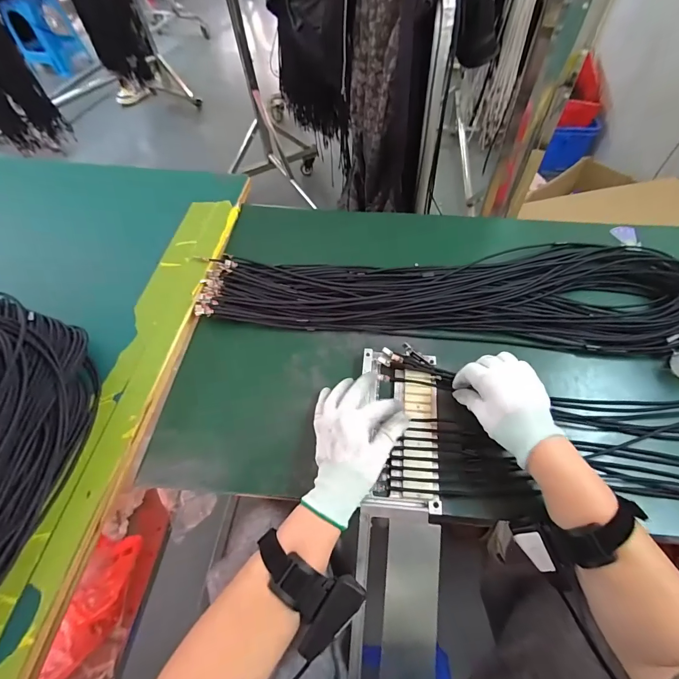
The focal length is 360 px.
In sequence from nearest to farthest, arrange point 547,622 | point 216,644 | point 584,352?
point 216,644
point 547,622
point 584,352

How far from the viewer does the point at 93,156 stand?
6.664 ft

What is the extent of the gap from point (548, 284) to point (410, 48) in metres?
0.558

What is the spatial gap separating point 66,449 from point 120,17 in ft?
7.779

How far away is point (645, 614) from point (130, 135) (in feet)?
9.226

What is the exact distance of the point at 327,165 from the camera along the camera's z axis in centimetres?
180.0

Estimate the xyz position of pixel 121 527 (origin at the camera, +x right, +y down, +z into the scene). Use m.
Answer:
(-0.412, 0.359, 0.702)

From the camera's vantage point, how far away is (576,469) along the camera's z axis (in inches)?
13.47

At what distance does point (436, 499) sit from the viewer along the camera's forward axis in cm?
39.5

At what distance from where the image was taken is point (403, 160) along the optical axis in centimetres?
90.3

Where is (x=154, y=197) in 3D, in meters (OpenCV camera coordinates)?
(-0.434, -0.334, 0.888)

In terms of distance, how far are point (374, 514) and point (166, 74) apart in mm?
2676

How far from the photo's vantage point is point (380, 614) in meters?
0.374

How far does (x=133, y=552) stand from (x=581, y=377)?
0.750m

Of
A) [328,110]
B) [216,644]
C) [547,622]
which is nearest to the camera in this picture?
[216,644]

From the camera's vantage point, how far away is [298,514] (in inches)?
15.13

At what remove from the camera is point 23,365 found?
0.415 meters

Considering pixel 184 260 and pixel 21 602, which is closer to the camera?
pixel 21 602

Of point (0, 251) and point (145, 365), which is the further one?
point (0, 251)

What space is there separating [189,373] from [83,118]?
2.255 metres

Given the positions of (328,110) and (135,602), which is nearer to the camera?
(135,602)

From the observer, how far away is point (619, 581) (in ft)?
1.029

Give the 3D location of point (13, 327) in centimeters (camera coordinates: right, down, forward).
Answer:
(-36.9, -1.3, 43.2)
